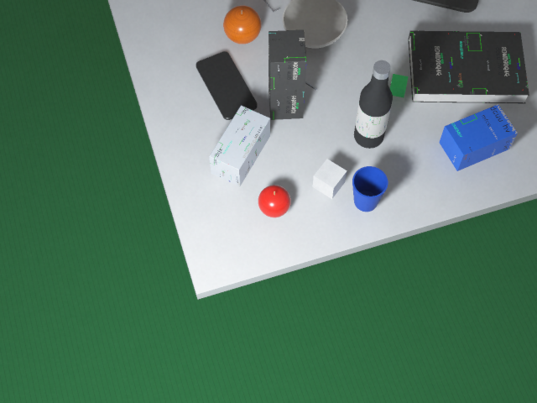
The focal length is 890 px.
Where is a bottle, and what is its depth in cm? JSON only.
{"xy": [374, 107], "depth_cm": 162.6}
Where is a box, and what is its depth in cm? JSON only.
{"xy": [240, 145], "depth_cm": 167.8}
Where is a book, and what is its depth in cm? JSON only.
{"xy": [467, 67], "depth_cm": 180.3}
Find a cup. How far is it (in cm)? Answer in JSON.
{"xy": [368, 186], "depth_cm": 169.4}
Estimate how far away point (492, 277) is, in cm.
243.3
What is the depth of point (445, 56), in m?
1.815
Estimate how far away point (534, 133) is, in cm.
176.9
